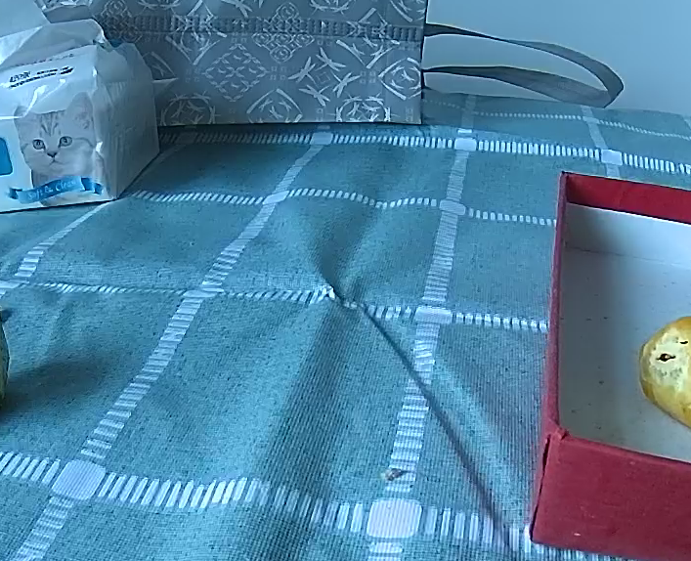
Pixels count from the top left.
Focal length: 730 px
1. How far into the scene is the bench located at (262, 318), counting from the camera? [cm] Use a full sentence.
The camera is separated from the bench located at (262, 318) by 26.2 cm.
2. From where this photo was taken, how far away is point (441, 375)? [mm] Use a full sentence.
The camera is separated from point (441, 375) by 230 mm.
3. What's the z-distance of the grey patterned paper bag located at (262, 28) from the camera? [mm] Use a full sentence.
Seen from the camera, the grey patterned paper bag located at (262, 28) lies at a depth of 463 mm.
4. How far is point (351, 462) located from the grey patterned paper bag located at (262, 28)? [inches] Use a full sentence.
The real-world distance between point (351, 462) and the grey patterned paper bag located at (262, 28) is approximately 13.8 in.
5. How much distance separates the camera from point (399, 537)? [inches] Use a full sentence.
Point (399, 537) has a depth from the camera of 6.6 in.
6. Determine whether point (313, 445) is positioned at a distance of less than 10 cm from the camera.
Nope
